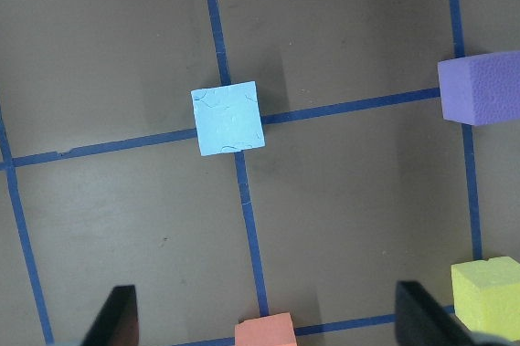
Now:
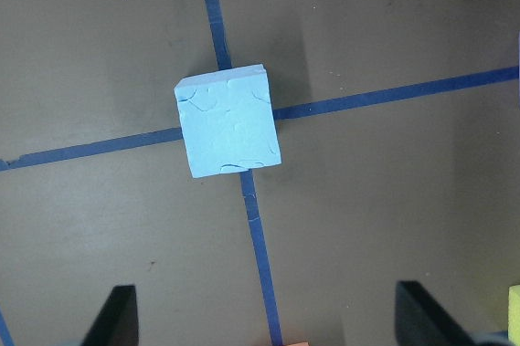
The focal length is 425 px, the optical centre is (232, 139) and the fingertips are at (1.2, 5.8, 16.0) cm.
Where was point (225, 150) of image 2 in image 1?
[225, 135]
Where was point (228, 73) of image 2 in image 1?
[228, 85]
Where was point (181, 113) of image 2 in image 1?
[195, 109]
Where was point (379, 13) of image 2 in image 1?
[336, 48]
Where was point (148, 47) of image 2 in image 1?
[172, 70]
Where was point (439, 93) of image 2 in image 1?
[382, 106]
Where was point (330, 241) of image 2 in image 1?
[305, 222]
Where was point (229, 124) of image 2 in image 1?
[228, 117]
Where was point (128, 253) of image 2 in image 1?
[146, 230]
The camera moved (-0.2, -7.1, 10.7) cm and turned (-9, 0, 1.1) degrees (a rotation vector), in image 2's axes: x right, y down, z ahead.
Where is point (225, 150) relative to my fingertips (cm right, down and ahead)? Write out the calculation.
In image 1: (225, 135)
Lens distortion: small
Corrected for the turn = (225, 135) rotated by (9, 0, -1.1) degrees = (224, 68)
Shift in y = 68 − 150 = -82 px
Pixels from centre = 68 − 139 = -71 px
Depth = (focal length × move down − pixels from centre × move ahead) / shift = (425 × (-7.1) − (-71) × 10.7) / (-82) = (-3017.5 − (-759.7)) / (-82) = -2257.8 / (-82) = 27.5 cm
Right of the camera = (x − centre x) × depth / focal length = (225 − 232) × 27.5 / 425 = -0.5 cm
Down from the camera = (y − centre y) × depth / focal length = (150 − 139) × 27.5 / 425 = 0.7 cm
Offset = (right, down, depth) − fingertips = (-0.5, 0.7, 27.5) − (1.2, 5.8, 16.0) = (-1.7, -5.1, 11.5) cm
If I closed now, would that point be between the fingertips? no
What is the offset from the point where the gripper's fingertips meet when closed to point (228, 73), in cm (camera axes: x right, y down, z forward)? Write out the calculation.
In image 1: (228, 85)
Lens distortion: small
Corrected for the turn = (228, 85) rotated by (9, 0, -1.1) degrees = (226, 15)
Shift in y = 15 − 73 = -58 px
Pixels from centre = 15 − 139 = -124 px
Depth = (focal length × move down − pixels from centre × move ahead) / shift = (425 × (-7.1) − (-124) × 10.7) / (-58) = (-3017.5 − (-1326.8)) / (-58) = -1690.7 / (-58) = 29.2 cm
Right of the camera = (x − centre x) × depth / focal length = (228 − 232) × 29.2 / 425 = -0.3 cm
Down from the camera = (y − centre y) × depth / focal length = (73 − 139) × 29.2 / 425 = -4.5 cm
Offset = (right, down, depth) − fingertips = (-0.3, -4.5, 29.2) − (1.2, 5.8, 16.0) = (-1.5, -10.3, 13.2) cm
If I closed now, would that point be between the fingertips? no
